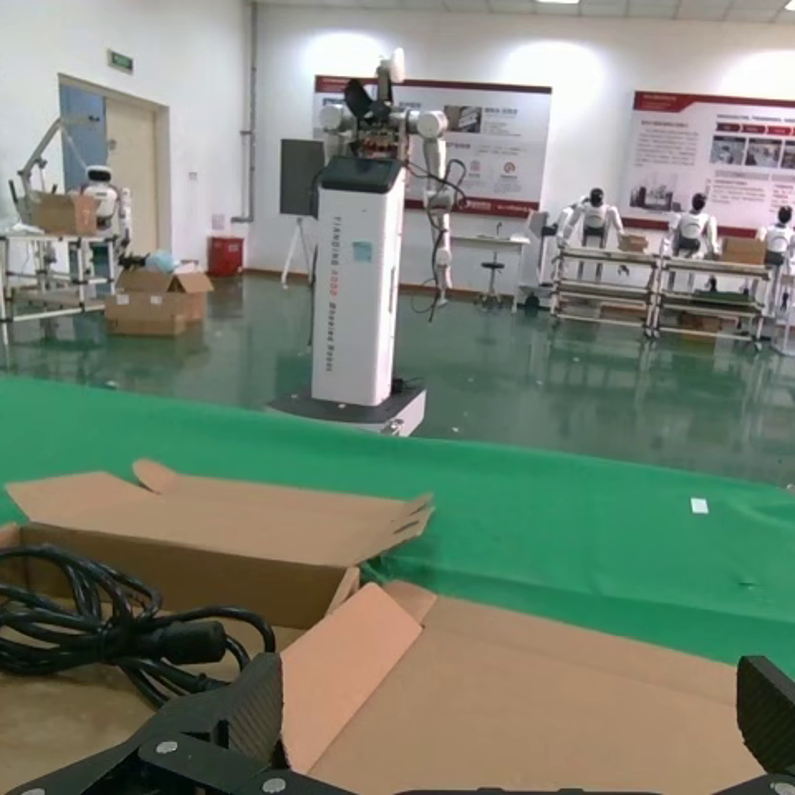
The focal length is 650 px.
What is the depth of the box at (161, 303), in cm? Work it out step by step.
True span ≈ 74.1 cm
Endpoints: (107, 299), (204, 307)
Apparent span = √((204 - 107)² + (307 - 299)²) = 97 px
Distance from the camera = focal length · true span / apparent span = 650 · 74.1 / 97 = 496.5 cm
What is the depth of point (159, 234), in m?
6.36
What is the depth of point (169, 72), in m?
6.09
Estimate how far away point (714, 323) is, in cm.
592.7
